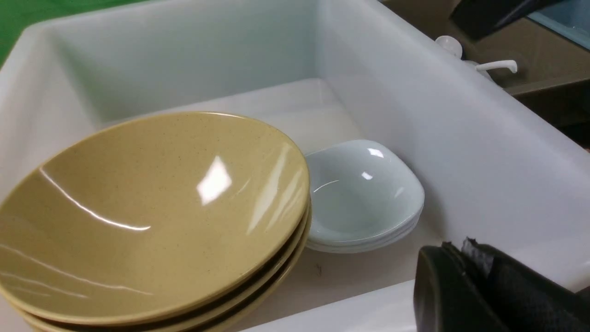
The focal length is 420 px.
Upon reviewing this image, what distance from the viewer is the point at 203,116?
0.42 metres

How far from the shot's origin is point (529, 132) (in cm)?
27.7

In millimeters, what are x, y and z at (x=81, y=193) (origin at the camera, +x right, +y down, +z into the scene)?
(-187, 20, 365)

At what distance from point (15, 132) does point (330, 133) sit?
35.2cm

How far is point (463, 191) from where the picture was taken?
35.5 cm

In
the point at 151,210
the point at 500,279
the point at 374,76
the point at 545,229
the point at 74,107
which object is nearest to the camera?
the point at 500,279

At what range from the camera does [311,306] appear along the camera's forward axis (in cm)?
35.8

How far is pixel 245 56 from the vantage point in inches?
24.93

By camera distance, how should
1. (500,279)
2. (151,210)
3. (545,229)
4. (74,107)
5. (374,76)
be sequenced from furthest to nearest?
(74,107) → (374,76) → (151,210) → (545,229) → (500,279)

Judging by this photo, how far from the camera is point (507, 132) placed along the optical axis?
0.957ft

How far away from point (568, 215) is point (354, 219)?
192 millimetres

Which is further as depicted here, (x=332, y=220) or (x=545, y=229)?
(x=332, y=220)

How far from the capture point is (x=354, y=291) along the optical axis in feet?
1.20

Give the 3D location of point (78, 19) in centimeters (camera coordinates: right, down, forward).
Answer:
(-29.3, -20.3, 56.1)

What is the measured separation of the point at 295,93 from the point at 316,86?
3.8cm

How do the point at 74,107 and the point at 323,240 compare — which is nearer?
the point at 323,240

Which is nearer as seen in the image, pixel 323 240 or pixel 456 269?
pixel 456 269

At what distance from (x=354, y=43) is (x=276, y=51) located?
0.526 feet

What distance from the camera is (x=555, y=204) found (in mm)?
262

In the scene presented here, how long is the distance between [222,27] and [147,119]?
0.25m

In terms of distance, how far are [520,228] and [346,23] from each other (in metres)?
0.34

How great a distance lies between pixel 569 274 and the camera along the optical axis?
0.20 metres

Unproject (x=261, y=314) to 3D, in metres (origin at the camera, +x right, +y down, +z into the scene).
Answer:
(-0.030, 0.122, 0.355)
